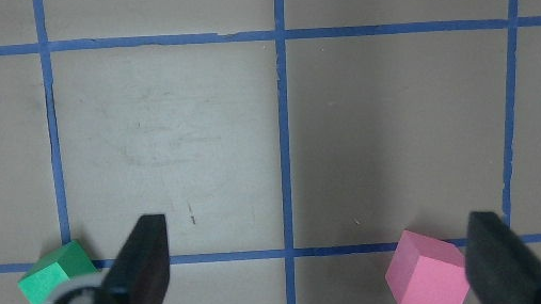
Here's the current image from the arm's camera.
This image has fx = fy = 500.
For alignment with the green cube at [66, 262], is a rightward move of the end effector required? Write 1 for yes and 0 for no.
0
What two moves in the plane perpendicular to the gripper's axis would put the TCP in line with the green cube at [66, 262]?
Shift 23.3 cm left and 19.0 cm down.
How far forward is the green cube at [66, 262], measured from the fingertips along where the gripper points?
30.3 cm more.
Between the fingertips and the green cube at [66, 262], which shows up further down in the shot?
The green cube at [66, 262] is further down in the shot.
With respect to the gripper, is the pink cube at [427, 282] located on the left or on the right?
For the pink cube at [427, 282], it's right.
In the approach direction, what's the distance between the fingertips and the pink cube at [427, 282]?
29.7 cm in the pointing direction.
